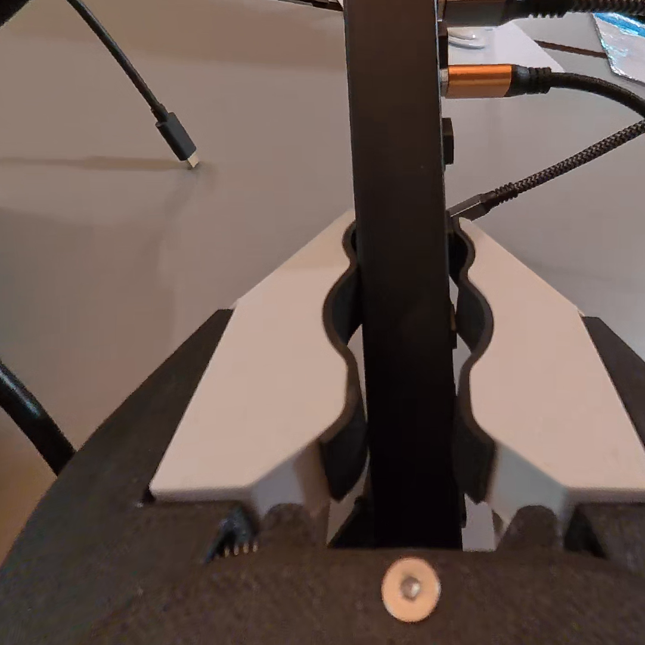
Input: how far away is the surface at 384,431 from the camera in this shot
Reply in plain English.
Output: The depth is 0.109 m.
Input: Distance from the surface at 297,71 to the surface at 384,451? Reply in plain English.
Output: My estimate is 0.325 m.
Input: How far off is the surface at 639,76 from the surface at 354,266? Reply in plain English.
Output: 0.602 m or so.
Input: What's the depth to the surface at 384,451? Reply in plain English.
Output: Somewhere near 0.109 m.
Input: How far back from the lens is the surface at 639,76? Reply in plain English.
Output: Approximately 0.484 m.
